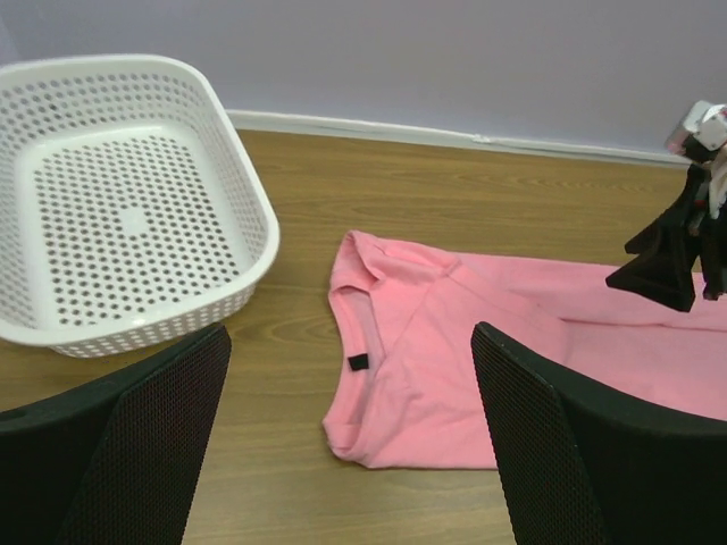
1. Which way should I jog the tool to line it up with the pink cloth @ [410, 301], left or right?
right
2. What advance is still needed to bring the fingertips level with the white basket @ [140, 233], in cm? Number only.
25.4
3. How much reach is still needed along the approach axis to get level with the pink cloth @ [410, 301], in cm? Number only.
20.7
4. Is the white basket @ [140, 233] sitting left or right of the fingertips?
left
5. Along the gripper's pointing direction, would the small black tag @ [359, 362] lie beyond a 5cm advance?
yes
